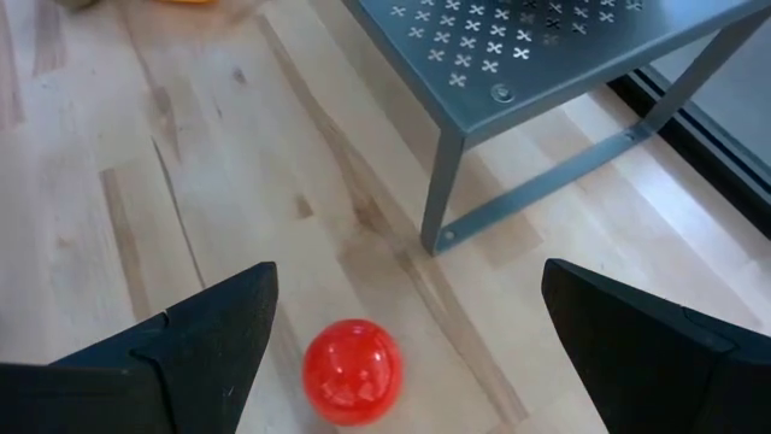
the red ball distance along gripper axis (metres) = 0.062
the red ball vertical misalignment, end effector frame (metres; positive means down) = 0.083
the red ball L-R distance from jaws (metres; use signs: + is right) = -0.026
